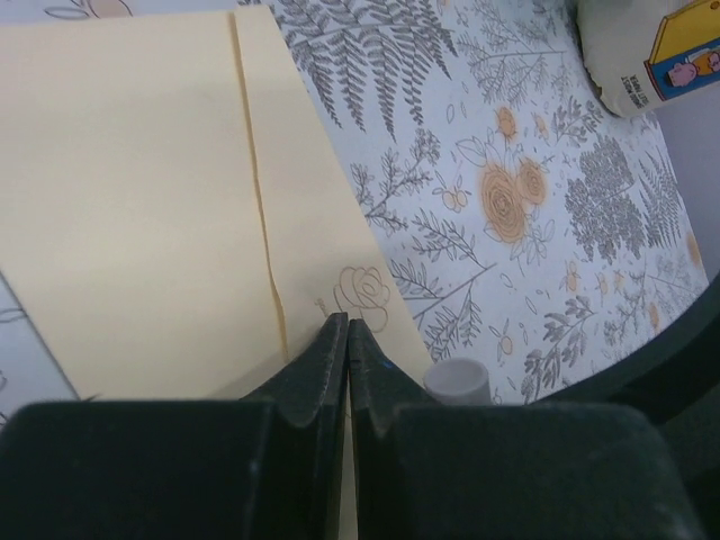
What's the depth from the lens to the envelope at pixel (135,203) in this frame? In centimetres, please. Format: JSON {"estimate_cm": 12.0}
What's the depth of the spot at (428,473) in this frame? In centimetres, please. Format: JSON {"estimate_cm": 3.1}
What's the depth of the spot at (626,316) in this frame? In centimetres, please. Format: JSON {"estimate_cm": 32.1}
